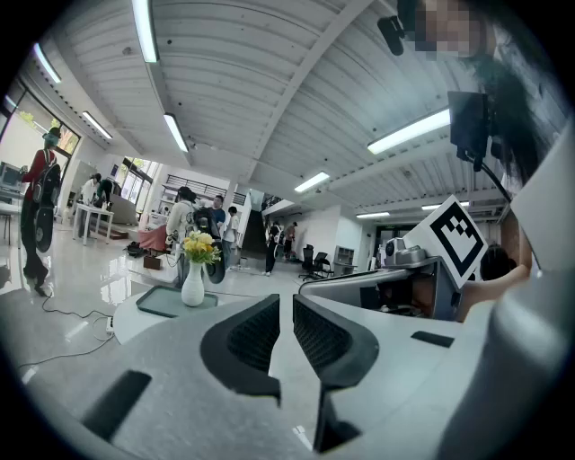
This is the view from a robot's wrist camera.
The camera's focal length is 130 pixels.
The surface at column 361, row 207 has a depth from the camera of 4.51m.
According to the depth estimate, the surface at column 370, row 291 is 0.09m from the camera.
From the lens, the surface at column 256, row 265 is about 4.24m away.
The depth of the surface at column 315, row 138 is 2.06m.
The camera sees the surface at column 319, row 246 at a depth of 4.94m.
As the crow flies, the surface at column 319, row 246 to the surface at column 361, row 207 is 2.12m.
